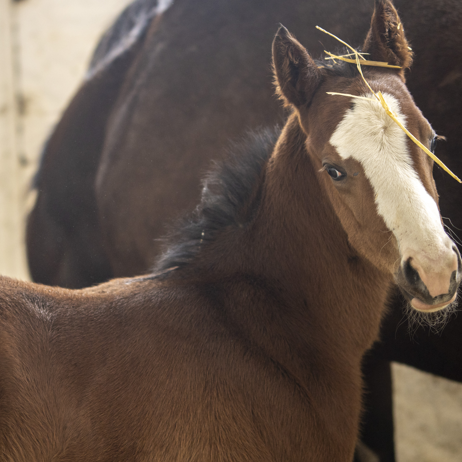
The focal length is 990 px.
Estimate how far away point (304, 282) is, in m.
1.289
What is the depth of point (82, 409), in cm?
116.0
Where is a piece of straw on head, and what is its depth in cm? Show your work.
Position in the image: (381, 94)
Edges: (320, 27), (459, 181)
Apparent size = √((459 − 320)² + (181 − 27)²) = 207 px
True size ≈ 25.0 cm
Distance from the camera = focal length × true size / apparent size = 990 × 25.0 / 207 = 119.6 cm
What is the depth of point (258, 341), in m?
1.254
